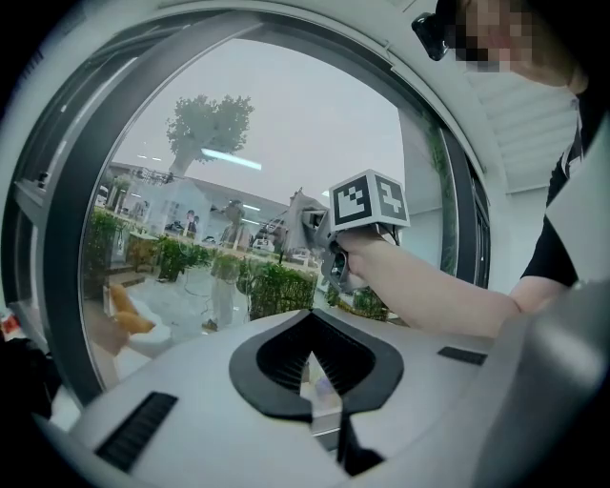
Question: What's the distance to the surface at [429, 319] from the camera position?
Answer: Around 12.0 cm.

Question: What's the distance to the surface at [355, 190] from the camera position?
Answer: Around 16.3 cm.

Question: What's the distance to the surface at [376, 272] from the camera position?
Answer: Around 16.6 cm.

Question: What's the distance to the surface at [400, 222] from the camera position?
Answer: Around 15.5 cm.

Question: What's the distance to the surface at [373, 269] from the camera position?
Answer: Around 17.0 cm.

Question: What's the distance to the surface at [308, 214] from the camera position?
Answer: Around 27.1 cm.

